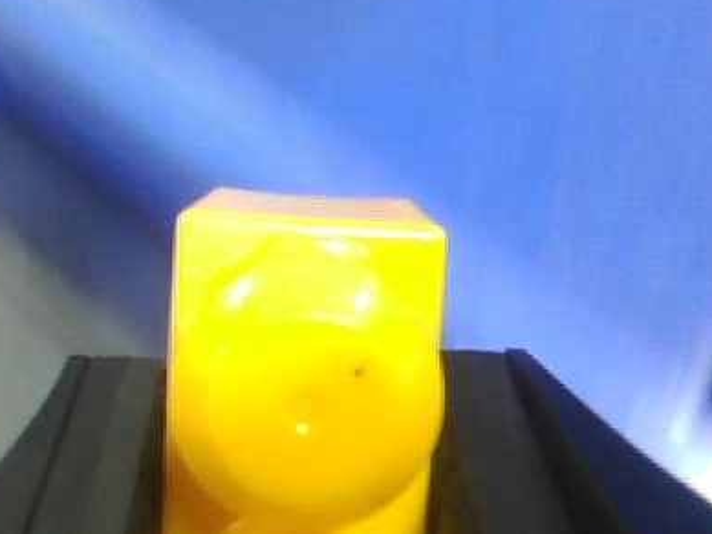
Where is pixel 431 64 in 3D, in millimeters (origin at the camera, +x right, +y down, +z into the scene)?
(31, -82, 368)

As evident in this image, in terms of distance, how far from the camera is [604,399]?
0.594ft

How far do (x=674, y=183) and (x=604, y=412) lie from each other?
0.192 metres

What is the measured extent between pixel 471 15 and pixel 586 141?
0.234 feet

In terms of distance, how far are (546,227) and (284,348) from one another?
0.271 meters

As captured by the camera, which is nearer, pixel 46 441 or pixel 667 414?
pixel 46 441

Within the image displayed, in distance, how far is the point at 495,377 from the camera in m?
0.104

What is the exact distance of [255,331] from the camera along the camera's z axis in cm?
9.0

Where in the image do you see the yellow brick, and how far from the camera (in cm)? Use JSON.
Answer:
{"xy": [306, 375], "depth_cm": 8.9}

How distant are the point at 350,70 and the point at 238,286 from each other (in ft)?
0.945

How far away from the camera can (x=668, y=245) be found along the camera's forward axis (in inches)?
13.52

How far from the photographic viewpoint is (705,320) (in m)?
0.338

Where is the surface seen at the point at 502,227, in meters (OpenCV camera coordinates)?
(0.056, -0.015, 0.350)

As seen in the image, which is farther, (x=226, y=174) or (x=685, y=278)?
(x=685, y=278)

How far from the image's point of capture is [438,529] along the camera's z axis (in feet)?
0.329

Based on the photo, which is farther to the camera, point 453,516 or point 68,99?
point 68,99

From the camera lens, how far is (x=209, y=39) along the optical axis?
0.379 meters

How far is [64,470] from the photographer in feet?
0.291
